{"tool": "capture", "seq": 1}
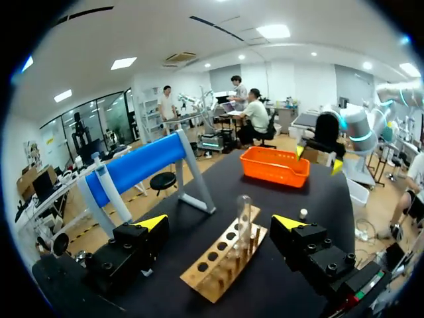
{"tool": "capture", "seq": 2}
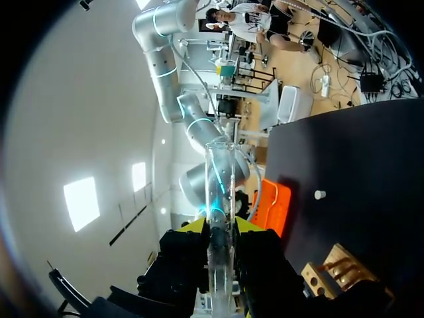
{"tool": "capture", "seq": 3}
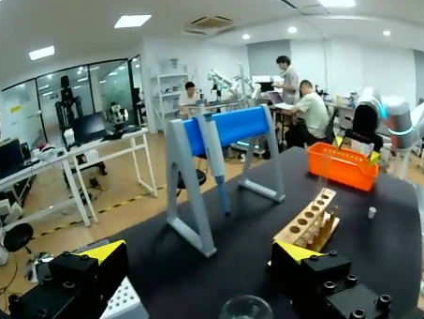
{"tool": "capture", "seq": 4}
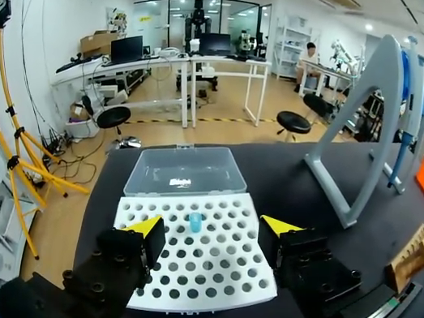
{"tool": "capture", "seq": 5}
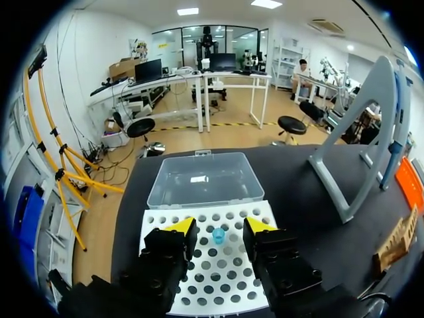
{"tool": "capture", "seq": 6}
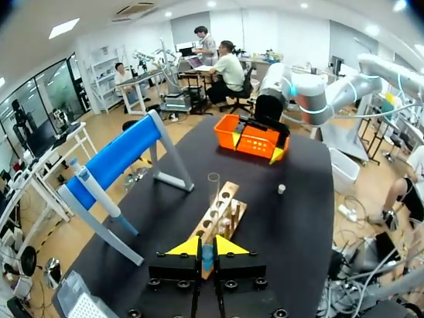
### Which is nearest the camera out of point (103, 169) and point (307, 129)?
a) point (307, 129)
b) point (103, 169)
b

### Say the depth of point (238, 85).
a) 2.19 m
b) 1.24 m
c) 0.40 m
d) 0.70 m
a

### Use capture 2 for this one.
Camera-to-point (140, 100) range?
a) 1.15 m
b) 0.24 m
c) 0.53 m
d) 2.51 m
d

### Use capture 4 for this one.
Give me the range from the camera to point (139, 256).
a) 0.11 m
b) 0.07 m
b

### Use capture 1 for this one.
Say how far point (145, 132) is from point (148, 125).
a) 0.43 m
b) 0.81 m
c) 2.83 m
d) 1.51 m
a

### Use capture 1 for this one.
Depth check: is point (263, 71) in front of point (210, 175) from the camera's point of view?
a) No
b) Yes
a

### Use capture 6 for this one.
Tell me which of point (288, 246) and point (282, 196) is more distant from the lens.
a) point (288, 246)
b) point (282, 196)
b

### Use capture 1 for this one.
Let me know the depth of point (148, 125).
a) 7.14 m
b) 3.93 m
b

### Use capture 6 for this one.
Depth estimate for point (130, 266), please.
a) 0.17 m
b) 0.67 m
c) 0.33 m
c

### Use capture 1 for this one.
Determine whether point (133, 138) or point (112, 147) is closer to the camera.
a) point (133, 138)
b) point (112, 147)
b

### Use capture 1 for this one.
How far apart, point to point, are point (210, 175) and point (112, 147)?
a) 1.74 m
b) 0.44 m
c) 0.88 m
a

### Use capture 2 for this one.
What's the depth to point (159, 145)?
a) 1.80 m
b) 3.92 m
b

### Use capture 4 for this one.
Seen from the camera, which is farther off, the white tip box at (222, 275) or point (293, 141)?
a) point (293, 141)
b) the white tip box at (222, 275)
a

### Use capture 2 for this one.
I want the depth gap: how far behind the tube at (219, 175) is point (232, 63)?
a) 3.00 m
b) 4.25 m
a

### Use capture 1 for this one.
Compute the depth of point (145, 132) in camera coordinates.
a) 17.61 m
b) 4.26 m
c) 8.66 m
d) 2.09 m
b

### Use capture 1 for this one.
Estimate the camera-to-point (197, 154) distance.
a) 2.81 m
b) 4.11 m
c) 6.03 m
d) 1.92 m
a

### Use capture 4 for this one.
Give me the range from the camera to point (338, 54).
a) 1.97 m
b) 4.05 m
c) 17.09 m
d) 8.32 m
a

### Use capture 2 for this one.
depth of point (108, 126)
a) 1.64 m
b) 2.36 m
a

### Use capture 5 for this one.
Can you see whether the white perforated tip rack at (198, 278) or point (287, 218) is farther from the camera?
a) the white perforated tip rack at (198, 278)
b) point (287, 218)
b

